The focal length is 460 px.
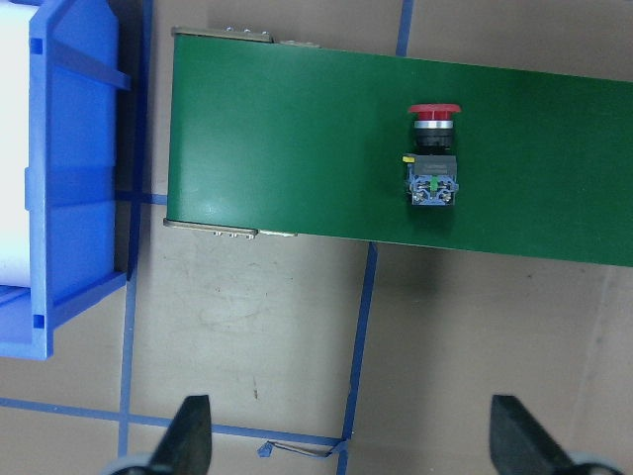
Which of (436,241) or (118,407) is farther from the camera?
(118,407)

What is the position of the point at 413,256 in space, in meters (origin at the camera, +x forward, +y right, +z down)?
(0.461, 0.095, 0.017)

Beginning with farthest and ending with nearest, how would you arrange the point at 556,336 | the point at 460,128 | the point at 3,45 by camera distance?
1. the point at 556,336
2. the point at 3,45
3. the point at 460,128

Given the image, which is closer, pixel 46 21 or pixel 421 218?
pixel 46 21

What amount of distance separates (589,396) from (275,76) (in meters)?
0.452

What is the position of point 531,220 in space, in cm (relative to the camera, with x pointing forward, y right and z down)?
(38.6, 17.9, -1.6)

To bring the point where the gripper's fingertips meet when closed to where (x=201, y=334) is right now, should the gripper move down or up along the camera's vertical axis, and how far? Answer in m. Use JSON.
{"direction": "down", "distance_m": 0.042}

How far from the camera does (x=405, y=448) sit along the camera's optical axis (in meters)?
0.494

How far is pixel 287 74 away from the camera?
37.0 cm

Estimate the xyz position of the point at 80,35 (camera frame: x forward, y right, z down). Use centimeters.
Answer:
(35.1, -18.3, -15.7)

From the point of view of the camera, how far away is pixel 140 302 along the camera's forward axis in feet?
1.547

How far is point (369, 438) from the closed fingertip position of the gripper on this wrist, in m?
0.370

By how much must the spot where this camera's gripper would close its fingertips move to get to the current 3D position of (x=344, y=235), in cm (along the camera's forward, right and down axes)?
(22.8, 0.9, -6.1)

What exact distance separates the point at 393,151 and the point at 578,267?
23.8 centimetres

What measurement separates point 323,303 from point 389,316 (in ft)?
0.224

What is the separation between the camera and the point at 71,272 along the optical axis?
37.6cm

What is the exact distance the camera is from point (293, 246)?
0.461 meters

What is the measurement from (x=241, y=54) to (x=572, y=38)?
30.7 cm

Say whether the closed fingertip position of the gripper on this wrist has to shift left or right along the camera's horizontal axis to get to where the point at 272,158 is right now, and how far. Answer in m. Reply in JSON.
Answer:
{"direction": "left", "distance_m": 0.051}

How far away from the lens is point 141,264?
46.5 cm

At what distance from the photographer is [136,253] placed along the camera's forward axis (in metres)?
0.463

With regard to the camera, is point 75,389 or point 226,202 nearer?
point 226,202

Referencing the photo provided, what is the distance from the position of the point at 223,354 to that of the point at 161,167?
200 millimetres

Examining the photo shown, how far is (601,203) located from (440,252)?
145 millimetres

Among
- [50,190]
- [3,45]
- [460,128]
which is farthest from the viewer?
[3,45]

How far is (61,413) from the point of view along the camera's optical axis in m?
0.492

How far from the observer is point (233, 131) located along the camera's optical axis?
377 millimetres
